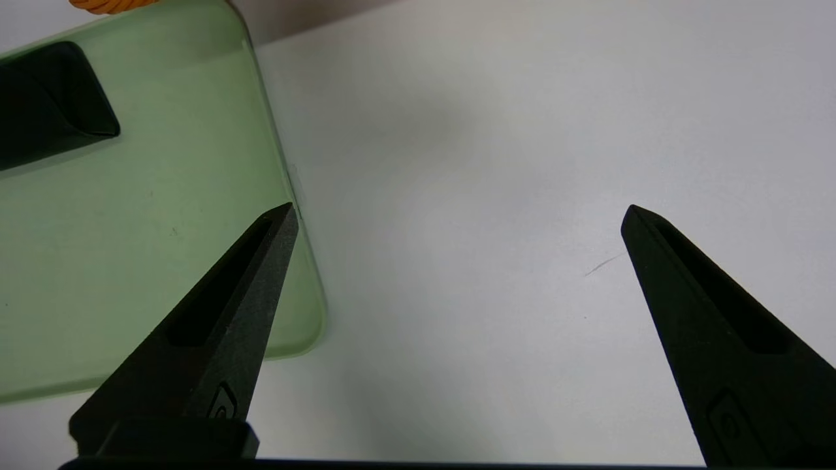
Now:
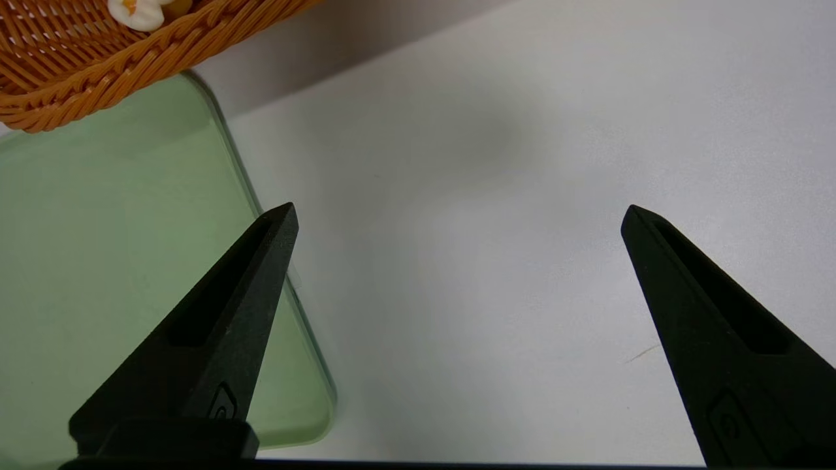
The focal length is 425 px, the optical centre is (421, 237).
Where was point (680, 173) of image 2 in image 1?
[634, 113]
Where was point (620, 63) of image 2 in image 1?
[593, 21]
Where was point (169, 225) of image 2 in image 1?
[185, 140]
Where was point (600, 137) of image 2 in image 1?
[575, 79]
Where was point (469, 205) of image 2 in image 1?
[464, 132]
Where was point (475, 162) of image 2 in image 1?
[473, 95]
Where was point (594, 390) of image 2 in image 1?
[558, 301]
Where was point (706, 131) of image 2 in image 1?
[655, 80]
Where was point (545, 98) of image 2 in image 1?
[533, 44]
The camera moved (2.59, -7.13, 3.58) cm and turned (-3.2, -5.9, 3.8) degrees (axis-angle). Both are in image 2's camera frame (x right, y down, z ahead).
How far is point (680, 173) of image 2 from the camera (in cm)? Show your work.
In image 1: (634, 113)
Lens distortion: small
With the camera's turn undone = (634, 113) rotated by (3.2, 5.9, -3.8) degrees = (686, 62)
Disparity in y = 62 - 173 = -111 px
Pixels from centre = 62 - 237 = -175 px
Depth = (focal length * move down - pixels from centre * move ahead) / disparity = (425 * (-7.13) - (-175) * 3.58) / (-111) = (-3030.25 - (-626.5)) / (-111) = -2403.75 / (-111) = 21.7 cm
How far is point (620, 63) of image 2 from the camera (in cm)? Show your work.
In image 1: (593, 21)
Lens distortion: small
With the camera's turn undone = (593, 21) rotated by (3.2, 5.9, -3.8) degrees = (636, -35)
Disparity in y = -35 - 63 = -98 px
Pixels from centre = -35 - 237 = -272 px
Depth = (focal length * move down - pixels from centre * move ahead) / disparity = (425 * (-7.13) - (-272) * 3.58) / (-98) = (-3030.25 - (-973.76)) / (-98) = -2056.49 / (-98) = 21.0 cm
